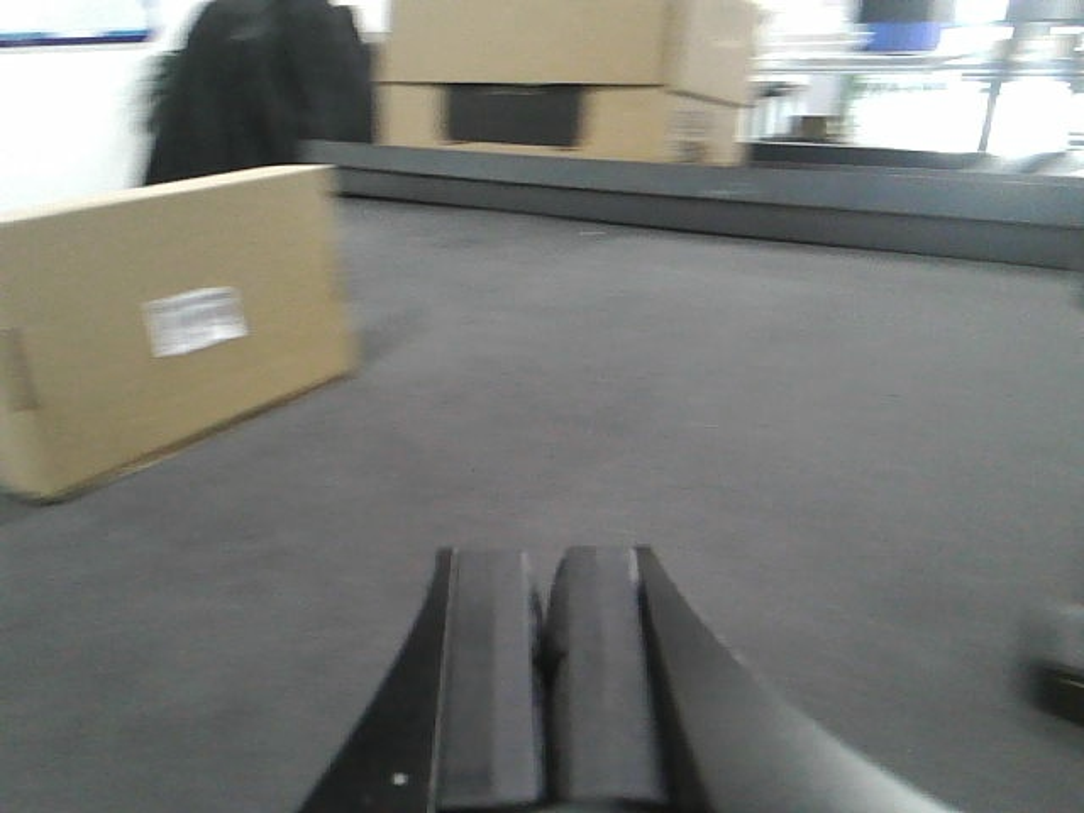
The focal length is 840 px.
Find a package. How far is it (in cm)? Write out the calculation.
Position in the image: (171, 348)
Endpoints: (143, 188), (184, 442)
Apparent size = √((184 - 143)² + (442 - 188)²) = 257 px
Physical size ≈ 15.2 cm
Depth = focal length · physical size / apparent size = 840 · 15.2 / 257 = 49.7 cm
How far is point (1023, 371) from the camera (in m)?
0.59
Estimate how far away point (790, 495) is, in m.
0.45
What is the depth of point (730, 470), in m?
0.48
